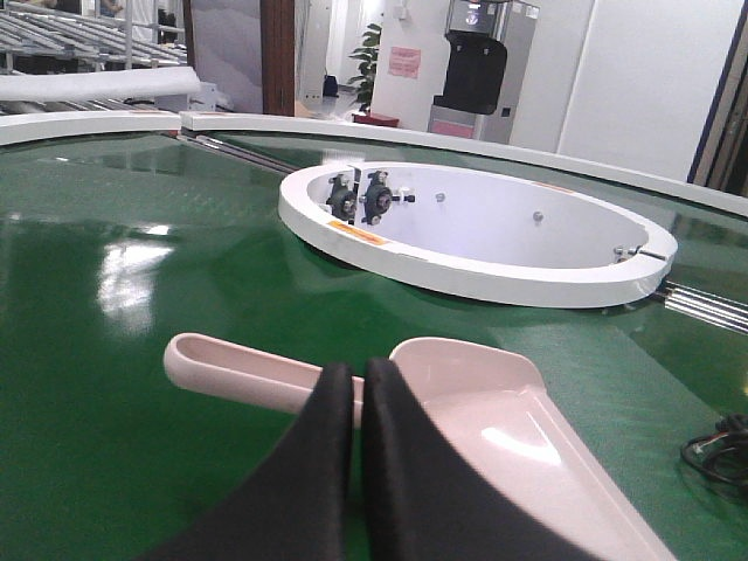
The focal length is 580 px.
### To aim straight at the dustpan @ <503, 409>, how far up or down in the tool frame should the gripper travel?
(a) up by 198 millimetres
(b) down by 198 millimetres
b

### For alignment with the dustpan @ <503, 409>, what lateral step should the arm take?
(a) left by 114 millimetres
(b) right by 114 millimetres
b

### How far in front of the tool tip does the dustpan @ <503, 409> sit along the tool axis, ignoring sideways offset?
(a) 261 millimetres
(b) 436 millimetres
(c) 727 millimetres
a

